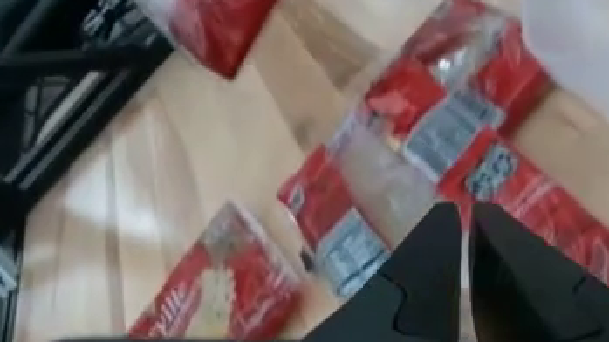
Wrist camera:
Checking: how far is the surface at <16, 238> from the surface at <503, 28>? 22.9 in
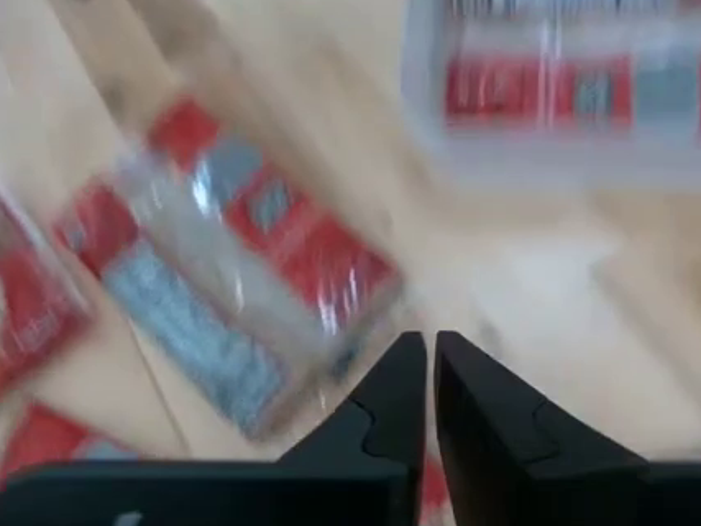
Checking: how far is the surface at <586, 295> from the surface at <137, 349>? 8.6 in
